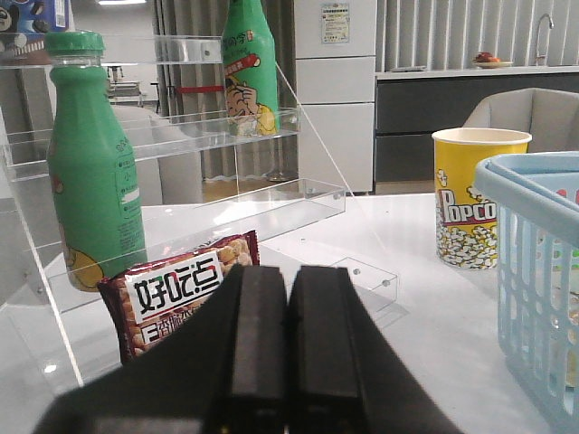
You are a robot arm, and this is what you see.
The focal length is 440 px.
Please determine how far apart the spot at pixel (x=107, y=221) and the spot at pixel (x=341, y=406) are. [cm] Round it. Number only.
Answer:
33
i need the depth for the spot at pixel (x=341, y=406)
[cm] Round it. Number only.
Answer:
7
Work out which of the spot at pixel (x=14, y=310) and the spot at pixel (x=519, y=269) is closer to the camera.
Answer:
spot at pixel (x=519, y=269)
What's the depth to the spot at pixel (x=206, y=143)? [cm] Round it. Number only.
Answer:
49
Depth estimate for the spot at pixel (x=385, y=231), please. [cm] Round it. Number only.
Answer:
75
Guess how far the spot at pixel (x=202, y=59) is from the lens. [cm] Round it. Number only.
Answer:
57
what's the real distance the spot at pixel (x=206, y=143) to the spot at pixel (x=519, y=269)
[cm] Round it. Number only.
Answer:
33
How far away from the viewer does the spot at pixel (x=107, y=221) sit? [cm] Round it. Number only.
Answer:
36
